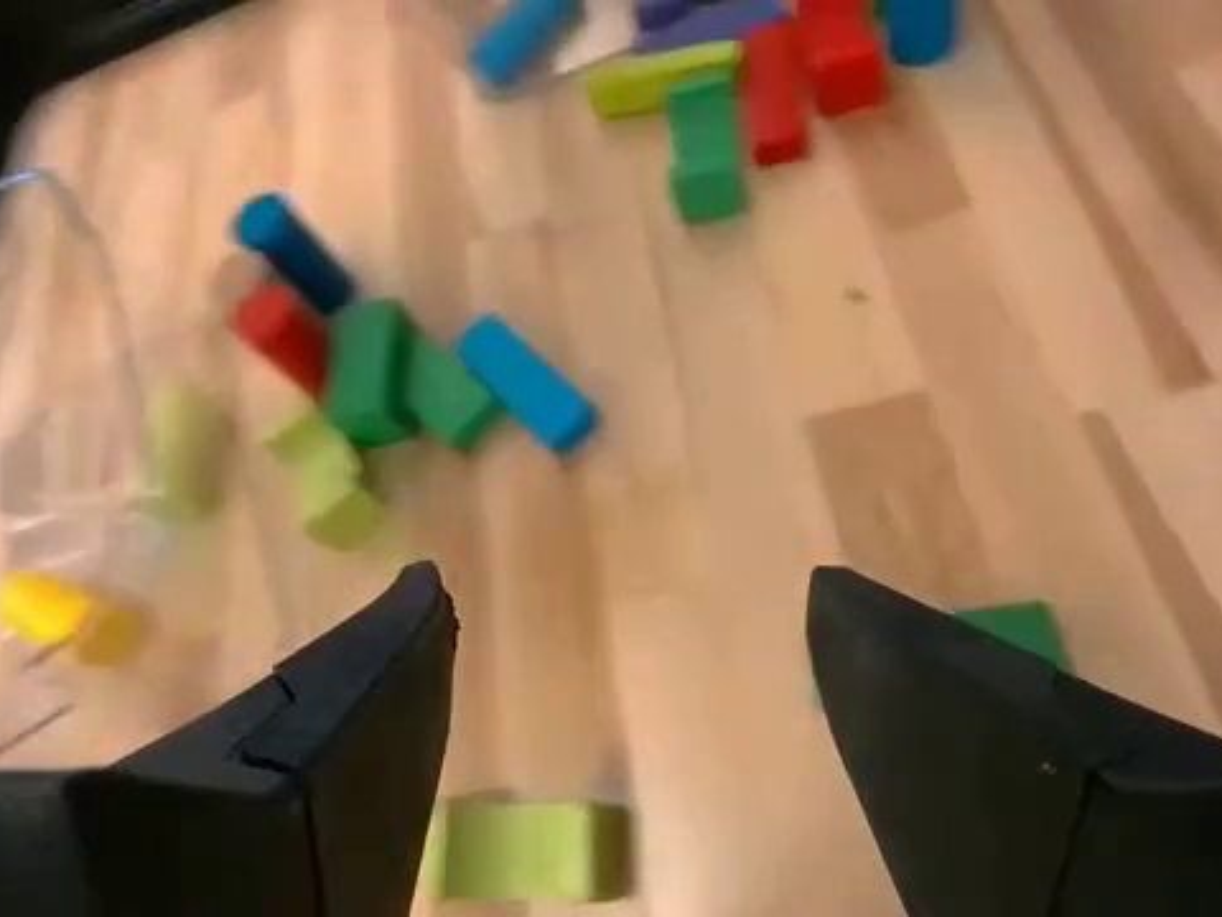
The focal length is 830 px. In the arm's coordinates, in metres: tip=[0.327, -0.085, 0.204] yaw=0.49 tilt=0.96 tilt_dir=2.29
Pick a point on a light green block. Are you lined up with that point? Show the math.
Light green block: at (630, 80)
Going straight down, the gripper lands at: (778, 833)
Offset right in the picture ≈ -0.017 m
Offset up in the picture ≈ 0.330 m
Picture right, in the arm's axes = (cos(yaw), sin(yaw)) = (cos(0.49), sin(0.49)) = (0.882, 0.471)
Picture up, in the arm's axes = (-sin(yaw), cos(yaw)) = (-0.471, 0.882)
Move = offset right · picture right + offset up · picture up = -0.017 · (0.882, 0.471) + 0.330 · (-0.471, 0.882) = (-0.170, 0.283) m
New position = tip + move = (0.327, -0.085) + (-0.170, 0.283) = (0.157, 0.198) m
Length of the move = √((-0.170)² + 0.283²) = 0.330 m
Lined up (within 0.02 m)? 0.330 ≥ 0.02, so no
